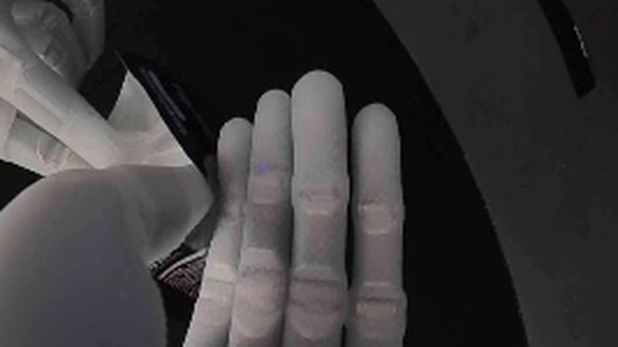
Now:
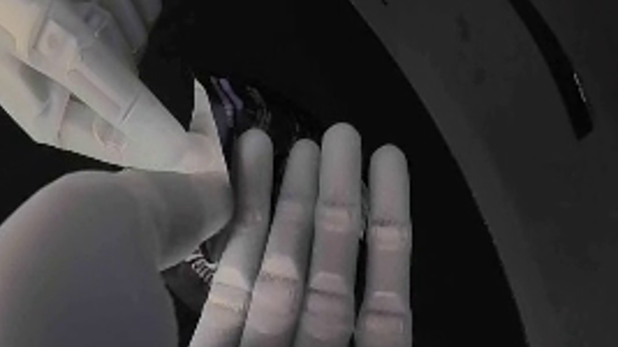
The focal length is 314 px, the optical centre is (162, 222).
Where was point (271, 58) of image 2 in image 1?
[257, 19]
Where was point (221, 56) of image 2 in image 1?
[204, 18]
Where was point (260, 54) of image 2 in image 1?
[245, 15]
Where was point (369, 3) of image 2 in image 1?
out of view
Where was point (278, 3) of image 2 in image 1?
out of view
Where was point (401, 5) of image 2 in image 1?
out of view
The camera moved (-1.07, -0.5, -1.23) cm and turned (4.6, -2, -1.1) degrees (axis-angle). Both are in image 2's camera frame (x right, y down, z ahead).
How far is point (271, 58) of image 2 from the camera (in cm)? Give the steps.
Match in image 1: (257, 19)
Lens distortion: too large to triangulate
Estimated depth ≈ 61.3 cm
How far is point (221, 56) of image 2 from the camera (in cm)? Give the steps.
Match in image 1: (204, 18)
Lens distortion: too large to triangulate
Estimated depth ≈ 66.5 cm
